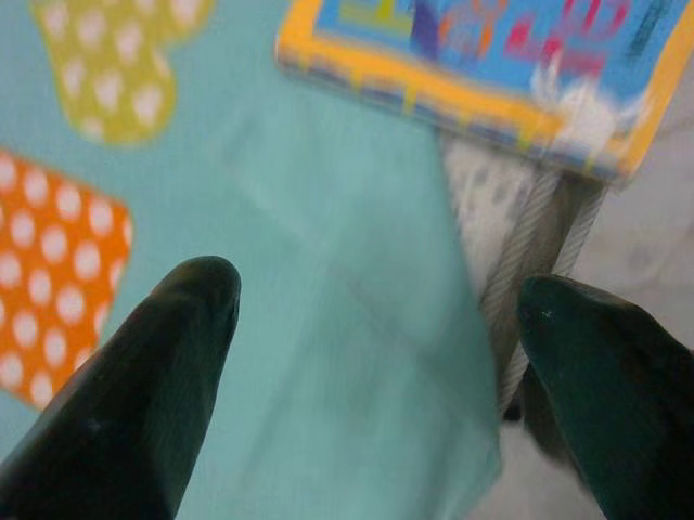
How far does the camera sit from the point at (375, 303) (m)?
0.203
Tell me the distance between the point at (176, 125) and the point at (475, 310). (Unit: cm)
18.4
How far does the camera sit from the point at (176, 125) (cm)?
23.9
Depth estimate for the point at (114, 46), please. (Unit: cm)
25.4
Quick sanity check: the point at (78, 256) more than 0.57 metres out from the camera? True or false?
False.
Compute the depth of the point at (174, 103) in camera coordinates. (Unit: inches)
9.5
